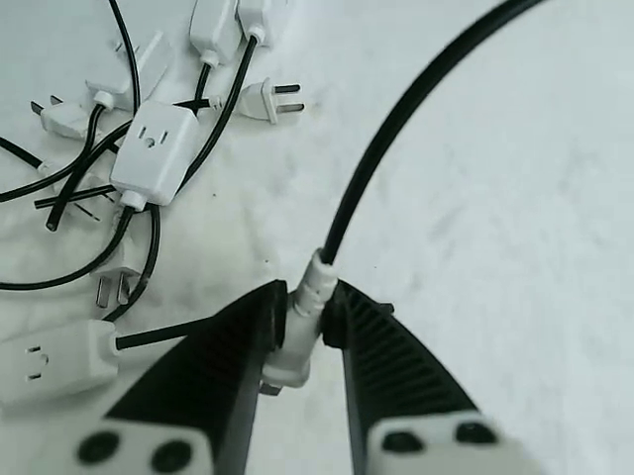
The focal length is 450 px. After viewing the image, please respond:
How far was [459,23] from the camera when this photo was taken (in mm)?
270

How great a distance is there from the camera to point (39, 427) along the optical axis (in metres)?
0.21

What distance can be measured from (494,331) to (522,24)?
182 mm

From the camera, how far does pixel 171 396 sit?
0.286ft

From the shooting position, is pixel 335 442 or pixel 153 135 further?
pixel 153 135

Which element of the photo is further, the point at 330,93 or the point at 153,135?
the point at 330,93

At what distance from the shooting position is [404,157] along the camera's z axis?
24.3cm

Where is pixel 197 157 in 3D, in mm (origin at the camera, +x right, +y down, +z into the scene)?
(-61, -40, 240)

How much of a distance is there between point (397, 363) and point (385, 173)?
0.15m

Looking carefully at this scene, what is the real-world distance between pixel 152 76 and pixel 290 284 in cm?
15.0

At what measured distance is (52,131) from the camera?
0.879 ft

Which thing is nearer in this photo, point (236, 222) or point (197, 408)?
point (197, 408)

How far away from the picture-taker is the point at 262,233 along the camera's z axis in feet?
0.77

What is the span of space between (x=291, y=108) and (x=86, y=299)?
0.15 m

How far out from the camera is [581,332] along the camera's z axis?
20.3 cm

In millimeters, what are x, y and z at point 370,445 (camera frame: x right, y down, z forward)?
(10, 36, 76)

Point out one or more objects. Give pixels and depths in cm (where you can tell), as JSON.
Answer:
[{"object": "outlet socket", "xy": [45, 360]}, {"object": "white two-prong plug", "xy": [297, 341], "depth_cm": 13.9}]

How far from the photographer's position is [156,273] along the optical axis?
23.2 cm
